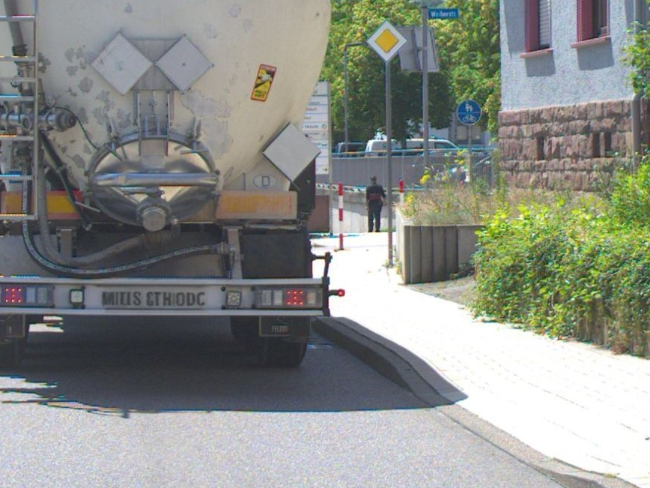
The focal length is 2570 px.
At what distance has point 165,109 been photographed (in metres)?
16.7

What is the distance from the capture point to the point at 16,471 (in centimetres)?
1283

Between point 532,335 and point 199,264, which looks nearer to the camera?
point 199,264

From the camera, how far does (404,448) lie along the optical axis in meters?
14.0

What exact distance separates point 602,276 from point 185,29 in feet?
14.9

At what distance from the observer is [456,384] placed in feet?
57.5

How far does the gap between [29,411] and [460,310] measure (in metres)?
8.47

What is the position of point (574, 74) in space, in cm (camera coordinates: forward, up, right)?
(3483, 228, 339)

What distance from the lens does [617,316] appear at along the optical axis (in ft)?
63.6

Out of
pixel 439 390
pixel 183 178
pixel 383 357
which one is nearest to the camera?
pixel 183 178

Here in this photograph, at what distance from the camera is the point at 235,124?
663 inches

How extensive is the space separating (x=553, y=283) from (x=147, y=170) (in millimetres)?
5680

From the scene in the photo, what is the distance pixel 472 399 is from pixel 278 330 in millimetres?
3044

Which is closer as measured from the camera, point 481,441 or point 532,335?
point 481,441

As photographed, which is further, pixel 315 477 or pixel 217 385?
pixel 217 385

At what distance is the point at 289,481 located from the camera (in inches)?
490

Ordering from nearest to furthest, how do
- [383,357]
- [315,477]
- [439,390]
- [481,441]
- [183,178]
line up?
[315,477] → [481,441] → [183,178] → [439,390] → [383,357]

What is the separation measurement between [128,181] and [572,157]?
19212 millimetres

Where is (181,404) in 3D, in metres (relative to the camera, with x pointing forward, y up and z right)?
(16.59, -1.03, -0.92)

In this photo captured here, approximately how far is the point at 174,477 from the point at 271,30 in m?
5.00

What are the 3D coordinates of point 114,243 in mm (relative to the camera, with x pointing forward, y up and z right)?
(17373, 7, -1423)

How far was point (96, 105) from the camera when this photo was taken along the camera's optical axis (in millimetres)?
16777

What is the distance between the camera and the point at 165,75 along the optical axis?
16.6 meters
